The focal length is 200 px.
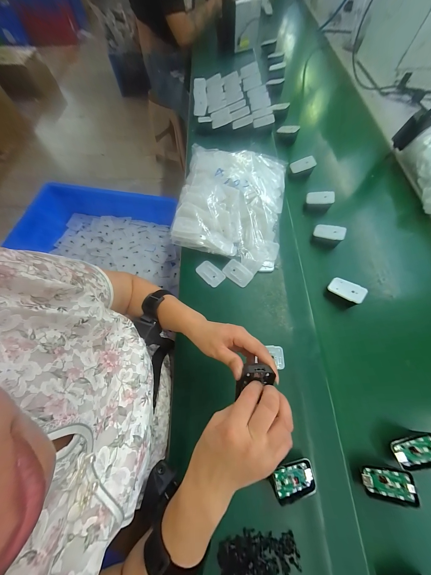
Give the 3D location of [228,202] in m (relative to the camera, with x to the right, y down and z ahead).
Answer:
(0.031, -0.207, 0.481)

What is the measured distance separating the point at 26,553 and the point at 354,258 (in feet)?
2.166

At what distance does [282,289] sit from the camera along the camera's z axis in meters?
0.457

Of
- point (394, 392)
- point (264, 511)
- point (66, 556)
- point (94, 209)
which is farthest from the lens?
point (94, 209)

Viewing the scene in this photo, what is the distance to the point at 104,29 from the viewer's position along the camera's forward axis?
121.0cm

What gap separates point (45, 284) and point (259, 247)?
1.314ft

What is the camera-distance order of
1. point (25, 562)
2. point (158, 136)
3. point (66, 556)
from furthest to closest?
point (158, 136) → point (66, 556) → point (25, 562)

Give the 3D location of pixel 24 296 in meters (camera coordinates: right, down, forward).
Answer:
(-0.175, 0.008, 0.181)

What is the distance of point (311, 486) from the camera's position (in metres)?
0.307

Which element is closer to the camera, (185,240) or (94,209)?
(185,240)

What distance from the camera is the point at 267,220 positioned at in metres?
0.471

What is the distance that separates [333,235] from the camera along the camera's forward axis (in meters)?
0.476

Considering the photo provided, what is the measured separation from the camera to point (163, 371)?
40.0 centimetres

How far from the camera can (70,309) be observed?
0.201 metres

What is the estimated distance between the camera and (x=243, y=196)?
47.9cm

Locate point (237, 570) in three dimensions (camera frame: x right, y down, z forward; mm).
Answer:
(32, 402, 281)

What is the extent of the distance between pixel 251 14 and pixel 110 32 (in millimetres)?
1147

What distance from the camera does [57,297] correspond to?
7.86 inches

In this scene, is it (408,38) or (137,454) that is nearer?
(137,454)

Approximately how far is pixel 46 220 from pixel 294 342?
0.961 meters

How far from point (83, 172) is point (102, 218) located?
3.821ft

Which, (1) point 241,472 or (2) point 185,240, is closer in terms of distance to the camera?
(1) point 241,472

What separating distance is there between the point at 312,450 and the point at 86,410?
37.8 centimetres
